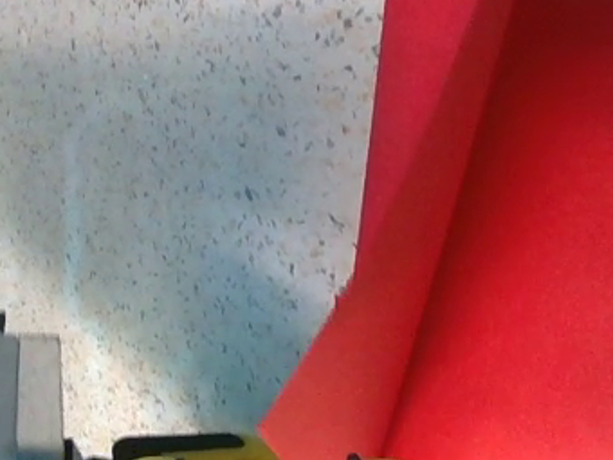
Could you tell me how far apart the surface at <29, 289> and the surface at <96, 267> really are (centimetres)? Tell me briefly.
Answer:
Around 9.5 cm, point to point.
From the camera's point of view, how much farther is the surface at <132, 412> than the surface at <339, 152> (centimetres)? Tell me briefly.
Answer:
12.2 cm farther.
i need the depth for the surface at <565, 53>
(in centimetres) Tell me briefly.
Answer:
The surface at <565, 53> sits about 14.5 cm away.
